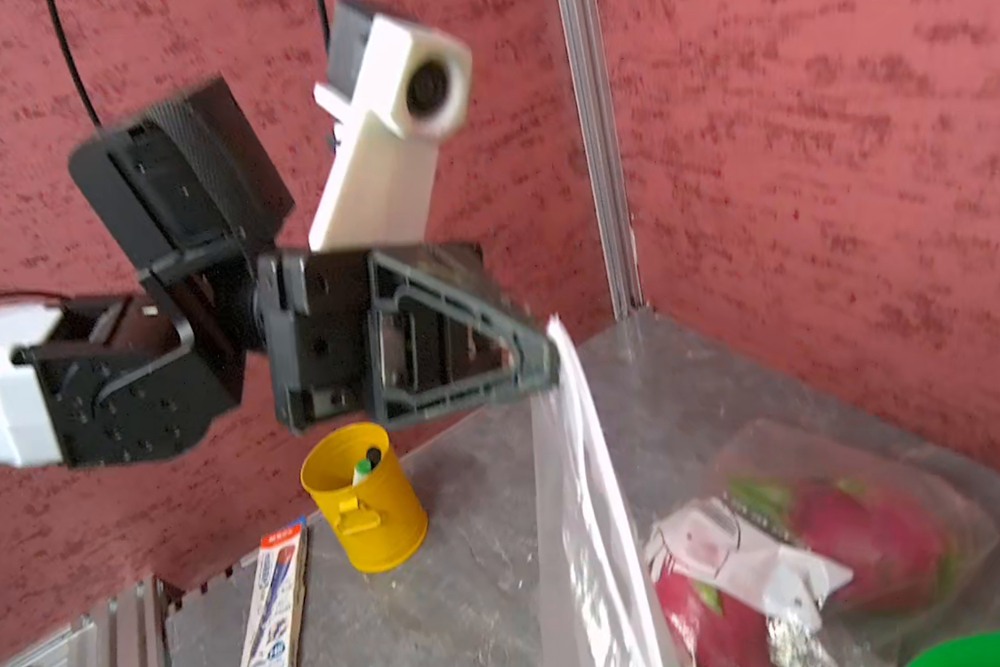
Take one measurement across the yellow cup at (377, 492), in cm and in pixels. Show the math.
Physical size ≈ 8.4 cm
Endpoints: (326, 518), (406, 478)
Size in pixels = sqrt((406 - 326)^2 + (518 - 478)^2) = 89 px
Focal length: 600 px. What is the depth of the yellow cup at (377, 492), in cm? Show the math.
Distance from the camera = focal length * physical size / size in pixels = 600 * 8.4 / 89 = 56.6 cm
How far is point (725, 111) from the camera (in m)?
0.630
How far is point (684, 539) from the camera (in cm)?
46.5
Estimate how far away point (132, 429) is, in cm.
27.4
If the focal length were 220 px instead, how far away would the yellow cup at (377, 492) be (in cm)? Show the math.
Distance from the camera = focal length * physical size / size in pixels = 220 * 8.4 / 89 = 20.8 cm
